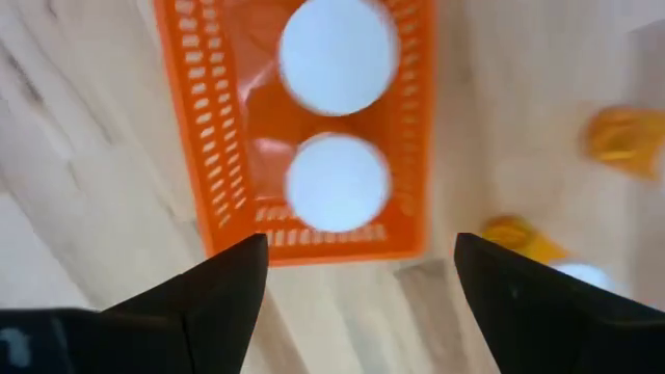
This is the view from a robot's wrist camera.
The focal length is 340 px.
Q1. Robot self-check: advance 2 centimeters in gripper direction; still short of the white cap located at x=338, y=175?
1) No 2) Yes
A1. 2) Yes

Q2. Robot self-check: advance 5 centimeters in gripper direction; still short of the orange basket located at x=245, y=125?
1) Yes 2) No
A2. 1) Yes

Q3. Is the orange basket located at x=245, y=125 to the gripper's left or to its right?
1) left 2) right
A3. 1) left

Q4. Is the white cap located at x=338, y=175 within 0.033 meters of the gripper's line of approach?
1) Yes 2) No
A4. 1) Yes

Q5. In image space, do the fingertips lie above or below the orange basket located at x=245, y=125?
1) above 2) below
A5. 2) below

